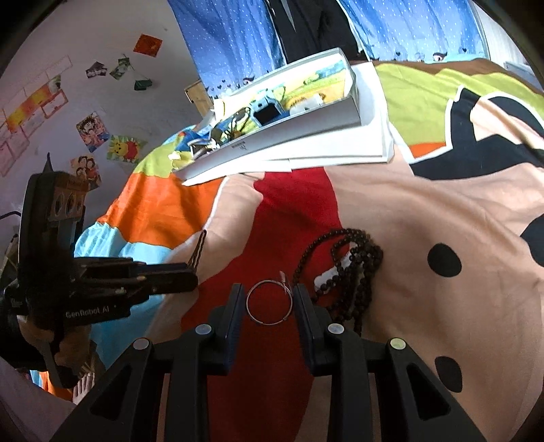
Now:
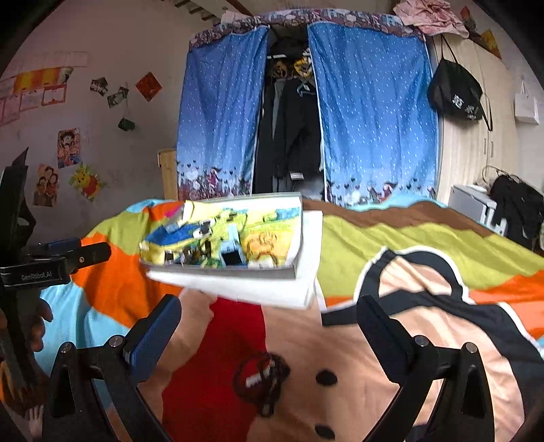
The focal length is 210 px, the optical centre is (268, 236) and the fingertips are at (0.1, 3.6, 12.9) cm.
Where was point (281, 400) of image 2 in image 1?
[374, 306]
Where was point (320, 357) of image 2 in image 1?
[425, 225]
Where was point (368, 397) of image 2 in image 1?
[505, 295]
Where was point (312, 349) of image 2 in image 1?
[410, 214]
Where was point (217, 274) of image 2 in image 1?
[256, 142]
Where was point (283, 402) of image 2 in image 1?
[377, 310]
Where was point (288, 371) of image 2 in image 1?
[380, 256]
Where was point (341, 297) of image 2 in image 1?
[430, 143]
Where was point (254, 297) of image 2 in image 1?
[313, 159]
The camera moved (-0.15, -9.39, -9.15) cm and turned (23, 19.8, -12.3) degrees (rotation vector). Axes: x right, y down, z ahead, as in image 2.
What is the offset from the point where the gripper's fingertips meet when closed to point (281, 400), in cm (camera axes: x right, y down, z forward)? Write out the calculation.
Match in image 1: (374, 306)
Lens distortion: too large to triangulate
Estimated depth ≈ 19.9 cm
Right of the camera ≈ 1.6 cm
Down from the camera ≈ 20.0 cm
From the fingertips = (right, down, depth) - fingertips = (1.6, 20.0, 19.9) - (0.1, 3.6, 12.9) = (1.5, 16.4, 7.0) cm
If I closed now, would that point be between the fingertips? no
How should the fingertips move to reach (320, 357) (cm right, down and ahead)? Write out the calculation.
Match in image 1: (425, 225)
Lens distortion: too large to triangulate
Estimated depth ≈ 24.8 cm
Right of the camera ≈ 7.2 cm
Down from the camera ≈ 16.6 cm
From the fingertips = (right, down, depth) - fingertips = (7.2, 16.6, 24.8) - (0.1, 3.6, 12.9) = (7.1, 13.0, 11.9) cm
If I closed now, would that point be between the fingertips? no
